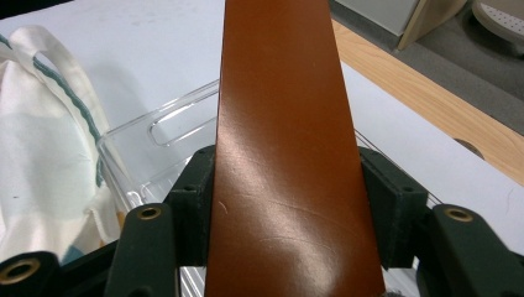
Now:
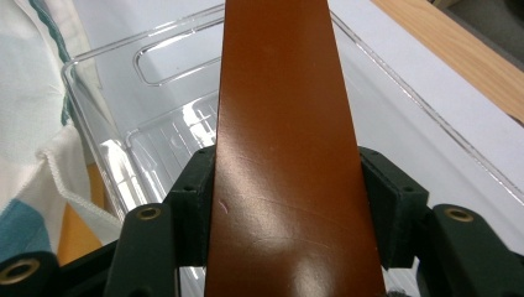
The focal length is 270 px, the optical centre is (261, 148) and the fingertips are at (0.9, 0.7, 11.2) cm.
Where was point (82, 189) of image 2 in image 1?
[115, 235]
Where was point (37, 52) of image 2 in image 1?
[68, 127]
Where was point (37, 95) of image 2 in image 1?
[70, 163]
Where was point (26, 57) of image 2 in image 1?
[60, 132]
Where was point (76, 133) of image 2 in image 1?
[109, 191]
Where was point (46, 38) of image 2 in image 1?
[75, 116]
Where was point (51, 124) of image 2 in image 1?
[82, 185]
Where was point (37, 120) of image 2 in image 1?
[71, 183]
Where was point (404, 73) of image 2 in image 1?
[367, 116]
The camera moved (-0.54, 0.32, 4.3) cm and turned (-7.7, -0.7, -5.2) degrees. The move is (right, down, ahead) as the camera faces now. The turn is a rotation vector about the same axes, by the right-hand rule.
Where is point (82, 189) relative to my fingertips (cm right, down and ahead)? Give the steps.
Match in image 1: (115, 235)
Lens distortion: small
With the camera's turn undone = (115, 235) rotated by (7.7, 0.7, 5.2) degrees = (118, 183)
Shift in x = 118 - 82 = 36 px
Pixels from centre = 118 - 261 = -143 px
Depth = (focal length * move right - pixels from centre * move ahead) / shift = (270 * (-0.54) - (-143) * 4.3) / 36 = (-145.8 - (-614.9)) / 36 = 469.1 / 36 = 13.0 cm
Right of the camera = (x - centre x) * depth / focal length = (82 - 261) * 13.0 / 270 = -8.6 cm
Down from the camera = (y - centre y) * depth / focal length = (189 - 148) * 13.0 / 270 = 2.0 cm
From the fingertips = (right, down, depth) - fingertips = (-8.6, 2.0, 13.0) - (0.9, 0.7, 11.2) = (-9.5, 1.3, 1.8) cm
Between the fingers? no
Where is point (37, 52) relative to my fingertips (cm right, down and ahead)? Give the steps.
Match in image 1: (68, 127)
Lens distortion: small
With the camera's turn undone = (68, 127) rotated by (7.7, 0.7, 5.2) degrees = (73, 73)
Shift in x = 73 - 37 = 36 px
Pixels from centre = 73 - 261 = -188 px
Depth = (focal length * move right - pixels from centre * move ahead) / shift = (270 * (-0.54) - (-188) * 4.3) / 36 = (-145.8 - (-808.4)) / 36 = 662.6 / 36 = 18.4 cm
Right of the camera = (x - centre x) * depth / focal length = (37 - 261) * 18.4 / 270 = -15.3 cm
Down from the camera = (y - centre y) * depth / focal length = (52 - 148) * 18.4 / 270 = -6.5 cm
From the fingertips = (right, down, depth) - fingertips = (-15.3, -6.5, 18.4) - (0.9, 0.7, 11.2) = (-16.2, -7.2, 7.2) cm
Between the fingers? no
